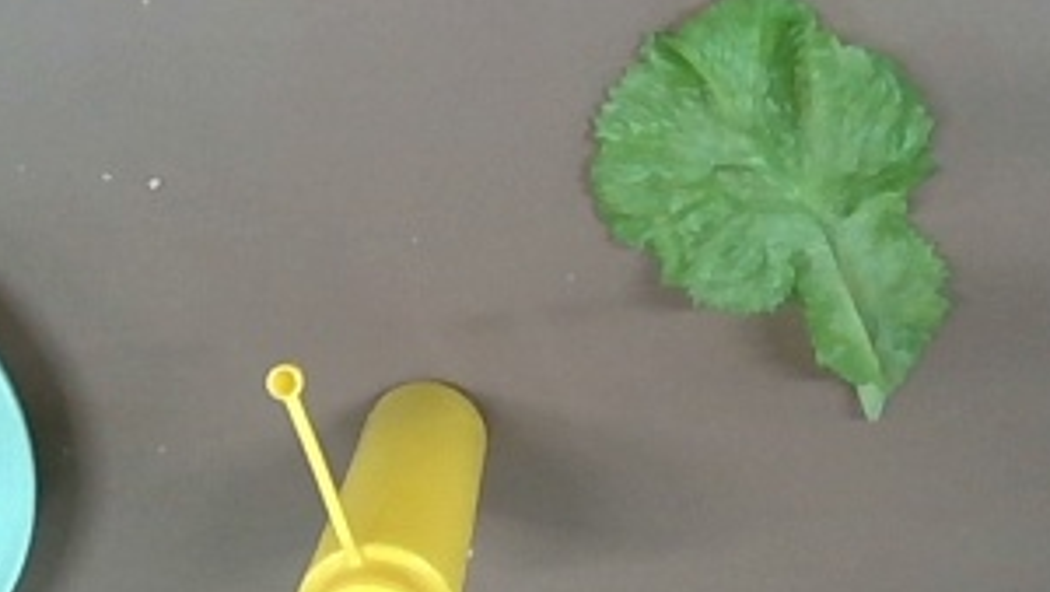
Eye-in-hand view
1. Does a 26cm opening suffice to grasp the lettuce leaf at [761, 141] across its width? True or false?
True
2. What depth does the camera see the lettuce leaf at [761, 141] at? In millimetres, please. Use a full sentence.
The lettuce leaf at [761, 141] is at a depth of 497mm.
